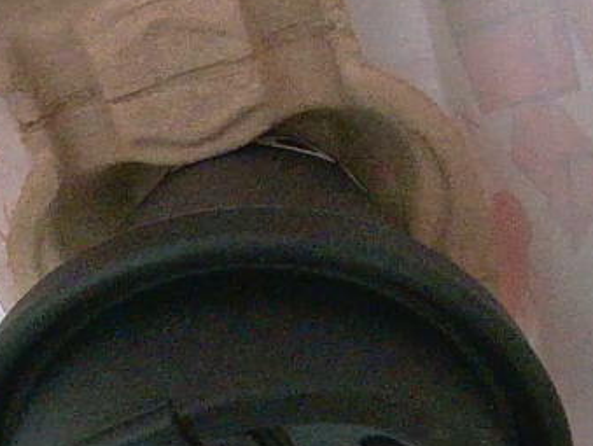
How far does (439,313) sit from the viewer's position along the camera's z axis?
3.36 inches

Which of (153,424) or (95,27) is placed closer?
(153,424)

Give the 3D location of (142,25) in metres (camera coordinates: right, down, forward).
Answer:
(-0.029, -0.037, 0.131)

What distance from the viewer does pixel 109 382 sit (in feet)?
0.244

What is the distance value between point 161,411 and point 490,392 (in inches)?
1.67

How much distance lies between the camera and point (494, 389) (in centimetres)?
8.8

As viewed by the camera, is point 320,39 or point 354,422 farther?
point 320,39

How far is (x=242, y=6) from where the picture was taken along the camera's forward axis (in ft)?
0.436

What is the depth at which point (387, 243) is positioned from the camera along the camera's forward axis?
83 millimetres

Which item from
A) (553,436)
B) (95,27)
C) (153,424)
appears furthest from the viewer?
(95,27)

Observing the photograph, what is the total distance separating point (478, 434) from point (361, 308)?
0.064 feet

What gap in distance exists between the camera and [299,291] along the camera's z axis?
8.1 cm

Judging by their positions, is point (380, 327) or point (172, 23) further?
point (172, 23)

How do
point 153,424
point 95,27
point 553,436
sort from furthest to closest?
point 95,27 > point 553,436 > point 153,424

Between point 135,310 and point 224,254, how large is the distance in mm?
13

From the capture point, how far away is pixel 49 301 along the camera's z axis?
0.265 feet

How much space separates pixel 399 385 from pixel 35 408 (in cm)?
4.3

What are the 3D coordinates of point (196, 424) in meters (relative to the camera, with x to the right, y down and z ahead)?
(-0.010, 0.021, 0.069)

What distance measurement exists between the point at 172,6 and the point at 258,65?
0.063 feet

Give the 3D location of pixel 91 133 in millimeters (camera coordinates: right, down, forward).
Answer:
(-41, -18, 136)

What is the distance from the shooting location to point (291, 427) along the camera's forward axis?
2.89 inches

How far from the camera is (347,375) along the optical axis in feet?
0.240
